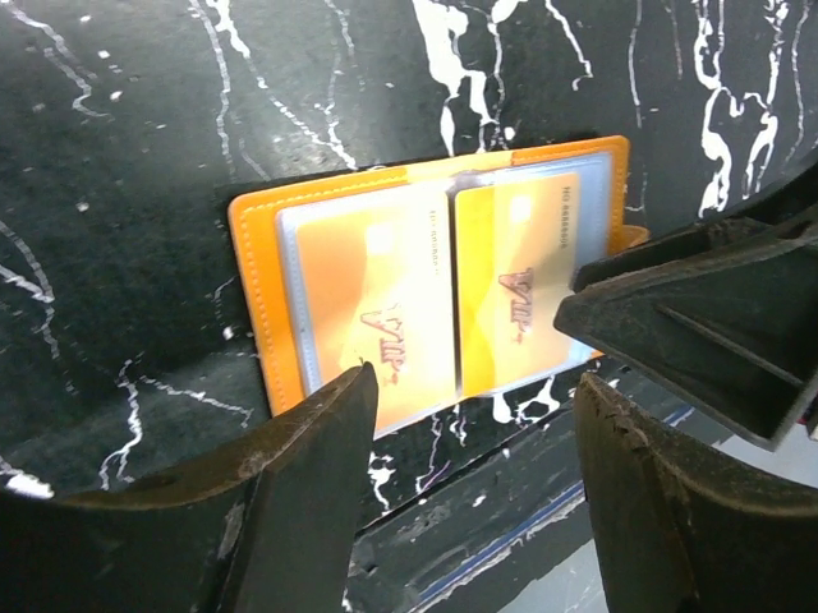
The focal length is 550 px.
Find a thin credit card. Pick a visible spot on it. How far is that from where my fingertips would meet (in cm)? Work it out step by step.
Where the fingertips would meet: at (470, 377), depth ~ 14.9 cm
Thin credit card: at (363, 243), depth ~ 17.8 cm
Ahead = object depth - fingertip depth = 17.8 - 14.9 = 2.9 cm
Right of the fingertips ~ -3.5 cm
Down from the fingertips ~ -4.0 cm
Straight-line distance = sqrt(ahead**2 + right**2 + down**2) = sqrt(2.9**2 + (-3.5)**2 + (-4.0)**2) = 6.1 cm
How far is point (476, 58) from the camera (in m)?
0.19
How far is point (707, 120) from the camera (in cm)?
26.7
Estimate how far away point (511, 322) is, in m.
0.23
